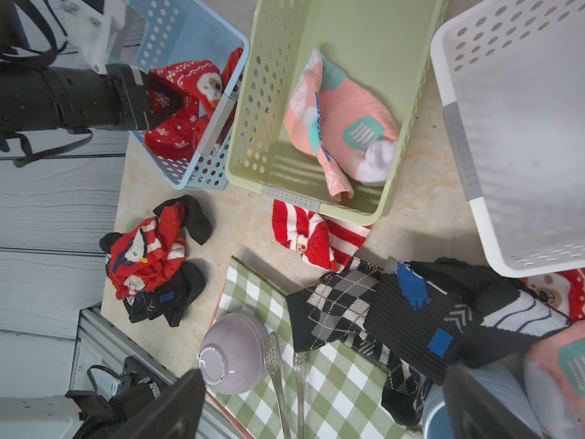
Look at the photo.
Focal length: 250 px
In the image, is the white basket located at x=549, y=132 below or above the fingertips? Above.
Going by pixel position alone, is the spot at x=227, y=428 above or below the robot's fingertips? Below.
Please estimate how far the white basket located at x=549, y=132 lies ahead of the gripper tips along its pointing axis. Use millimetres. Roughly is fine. 198 mm.
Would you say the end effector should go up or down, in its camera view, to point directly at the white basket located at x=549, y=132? Up.
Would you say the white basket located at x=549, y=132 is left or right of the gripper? Right.
